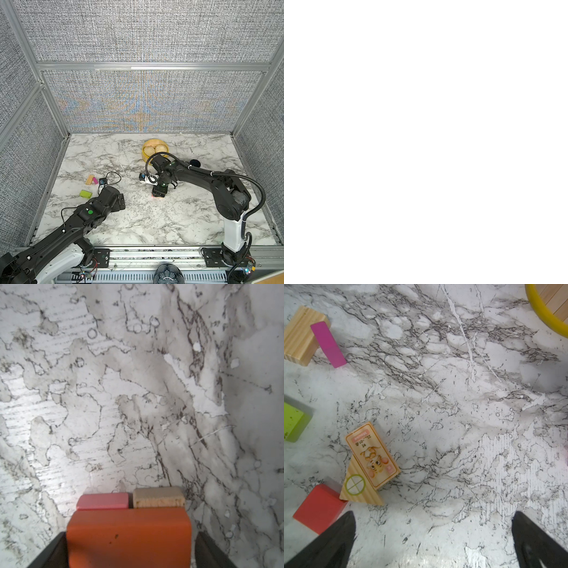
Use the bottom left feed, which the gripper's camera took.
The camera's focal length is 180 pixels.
| the orange slab @ (128, 545) distance (gripper tips) (millimetres) | 8 |
| the pink block @ (102, 502) distance (gripper tips) (millimetres) | 26 |
| the tan cube @ (157, 497) distance (gripper tips) (millimetres) | 26 |
